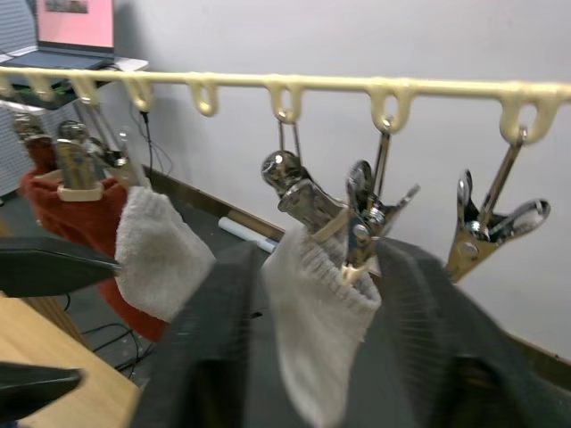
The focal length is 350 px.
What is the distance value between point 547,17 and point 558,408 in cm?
72.0

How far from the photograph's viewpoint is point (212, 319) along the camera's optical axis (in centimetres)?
6.7

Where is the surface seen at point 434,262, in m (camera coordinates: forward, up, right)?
(0.082, -0.011, 0.035)

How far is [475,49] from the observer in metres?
0.634

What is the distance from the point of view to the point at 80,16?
1.038 metres

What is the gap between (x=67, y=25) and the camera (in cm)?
105.8

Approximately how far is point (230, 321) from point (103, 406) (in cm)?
29.2

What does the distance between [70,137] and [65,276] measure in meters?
0.143

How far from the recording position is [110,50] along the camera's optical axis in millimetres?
1029

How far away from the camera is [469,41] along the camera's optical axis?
0.633 metres

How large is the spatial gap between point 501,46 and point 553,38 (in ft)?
0.239

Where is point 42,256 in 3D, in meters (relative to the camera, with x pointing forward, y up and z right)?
(0.138, -0.017, -0.099)

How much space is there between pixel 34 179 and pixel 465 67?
0.713m

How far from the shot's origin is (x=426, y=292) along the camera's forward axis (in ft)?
0.238

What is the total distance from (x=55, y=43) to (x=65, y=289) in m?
1.277

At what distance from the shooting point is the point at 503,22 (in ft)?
1.939

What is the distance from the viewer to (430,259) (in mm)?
83

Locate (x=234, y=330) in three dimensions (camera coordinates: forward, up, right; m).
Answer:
(0.067, -0.022, -0.010)
